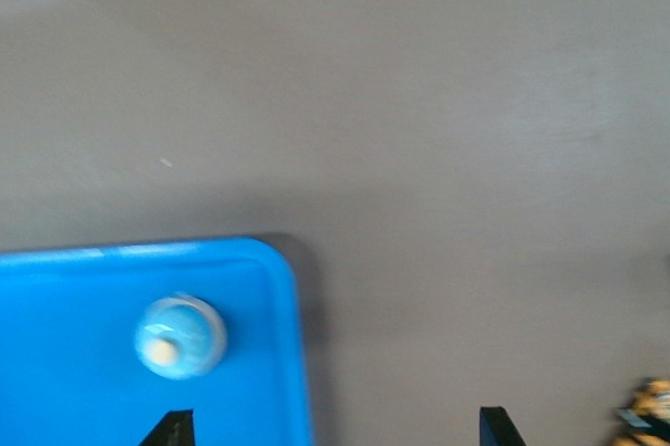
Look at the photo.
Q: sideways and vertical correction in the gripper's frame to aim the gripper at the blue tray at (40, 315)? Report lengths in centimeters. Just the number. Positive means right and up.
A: (-26.5, -3.1)
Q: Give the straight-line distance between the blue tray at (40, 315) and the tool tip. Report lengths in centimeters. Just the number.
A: 36.2
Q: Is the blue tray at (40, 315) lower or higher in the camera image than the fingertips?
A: higher
